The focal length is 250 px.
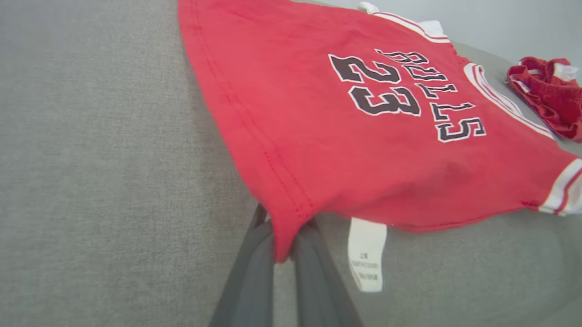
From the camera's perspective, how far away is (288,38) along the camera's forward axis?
251 millimetres

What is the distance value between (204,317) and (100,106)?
145mm

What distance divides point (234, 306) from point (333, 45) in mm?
273

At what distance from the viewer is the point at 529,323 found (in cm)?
18.1

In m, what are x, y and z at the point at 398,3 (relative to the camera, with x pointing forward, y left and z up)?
(0.602, -0.263, 0.392)

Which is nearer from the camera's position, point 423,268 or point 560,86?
point 423,268

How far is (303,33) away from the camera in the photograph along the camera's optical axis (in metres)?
0.265

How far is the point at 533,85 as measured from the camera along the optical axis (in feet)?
1.248

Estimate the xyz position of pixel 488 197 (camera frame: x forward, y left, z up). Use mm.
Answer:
(220, -181, -31)

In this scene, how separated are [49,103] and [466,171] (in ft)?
1.035

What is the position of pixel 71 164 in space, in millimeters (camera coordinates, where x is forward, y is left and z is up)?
(132, 122, -1)

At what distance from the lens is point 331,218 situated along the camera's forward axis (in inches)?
6.25

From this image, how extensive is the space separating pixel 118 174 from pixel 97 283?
5.8 cm

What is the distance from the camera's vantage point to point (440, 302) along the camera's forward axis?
0.169 m

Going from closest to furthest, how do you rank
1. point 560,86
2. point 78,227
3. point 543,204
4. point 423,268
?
1. point 78,227
2. point 423,268
3. point 543,204
4. point 560,86

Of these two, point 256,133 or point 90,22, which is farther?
point 90,22

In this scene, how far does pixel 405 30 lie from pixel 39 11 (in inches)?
16.57

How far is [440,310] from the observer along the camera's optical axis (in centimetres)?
16.7

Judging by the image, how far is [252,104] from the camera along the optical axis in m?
0.170

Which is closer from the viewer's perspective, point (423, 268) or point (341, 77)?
point (423, 268)

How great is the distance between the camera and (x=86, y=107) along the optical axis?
15.3 centimetres

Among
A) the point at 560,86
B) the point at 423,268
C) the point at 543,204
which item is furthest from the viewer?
the point at 560,86
